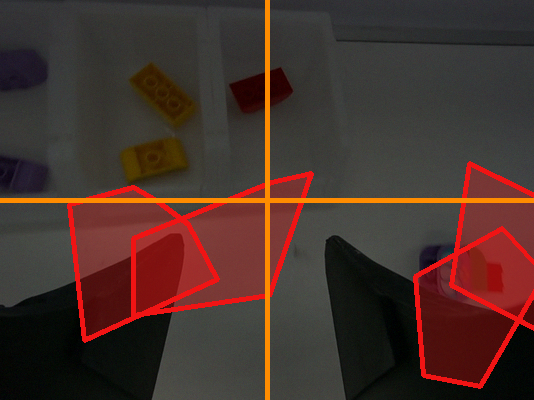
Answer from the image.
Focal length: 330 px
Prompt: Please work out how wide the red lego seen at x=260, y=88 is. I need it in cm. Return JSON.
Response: {"value_cm": 3.6}

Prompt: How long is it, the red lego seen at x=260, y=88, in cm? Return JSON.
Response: {"value_cm": 6.0}

